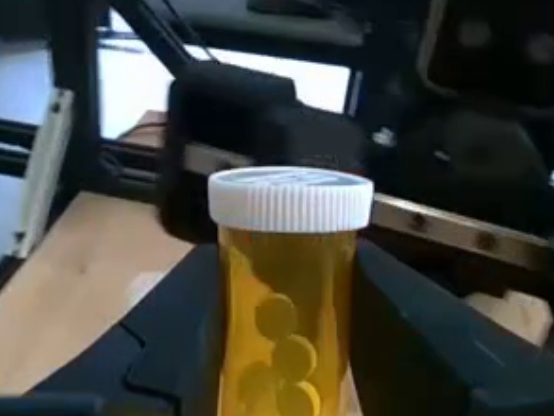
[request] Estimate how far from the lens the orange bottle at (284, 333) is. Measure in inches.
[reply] around 4 inches
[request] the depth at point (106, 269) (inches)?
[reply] around 20 inches
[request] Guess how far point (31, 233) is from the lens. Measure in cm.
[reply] around 51 centimetres
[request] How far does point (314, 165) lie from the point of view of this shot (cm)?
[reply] around 17 centimetres
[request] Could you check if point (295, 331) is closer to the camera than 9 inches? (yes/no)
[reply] yes
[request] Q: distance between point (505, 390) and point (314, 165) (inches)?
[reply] around 4 inches
